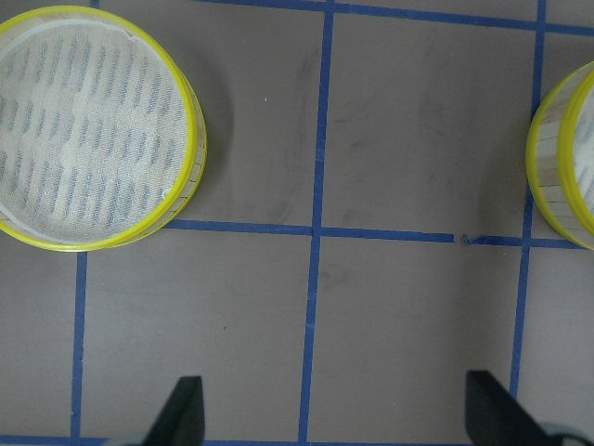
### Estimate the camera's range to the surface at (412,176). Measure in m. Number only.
0.468

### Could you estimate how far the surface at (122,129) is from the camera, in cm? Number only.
41.7

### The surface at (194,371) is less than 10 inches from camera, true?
No

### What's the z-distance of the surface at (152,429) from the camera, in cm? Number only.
11.2

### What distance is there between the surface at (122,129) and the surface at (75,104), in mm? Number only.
50

